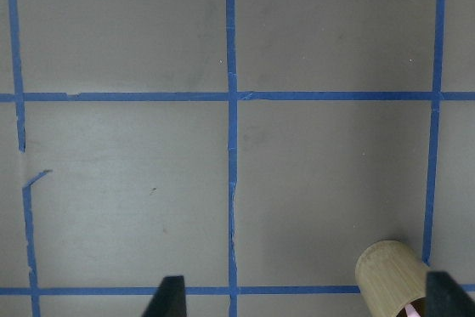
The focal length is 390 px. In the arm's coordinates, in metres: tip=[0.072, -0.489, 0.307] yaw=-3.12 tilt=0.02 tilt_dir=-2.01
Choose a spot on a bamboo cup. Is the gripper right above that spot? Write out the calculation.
Bamboo cup: pixel (389, 272)
Spot straight below the gripper: (282, 170)
Gap right in the image ≈ 0.110 m
Gap up in the image ≈ -0.101 m
Image right, in the arm's axes = (cos(yaw), sin(yaw)) = (cos(-3.12), sin(-3.12)) = (-1.000, -0.022)
Image up, in the arm's axes = (-sin(yaw), cos(yaw)) = (0.022, -1.000)
Move = gap right × image right + gap up × image up = 0.110 × (-1.000, -0.022) + (-0.101) × (0.022, -1.000) = (-0.112, 0.099) m
New position = tip + move = (0.072, -0.489) + (-0.112, 0.099) = (-0.040, -0.390) m
Distance to move = √((-0.112)² + 0.099²) = 0.149 m
Lined up (within 0.02 m)? 0.149 ≥ 0.02, so no
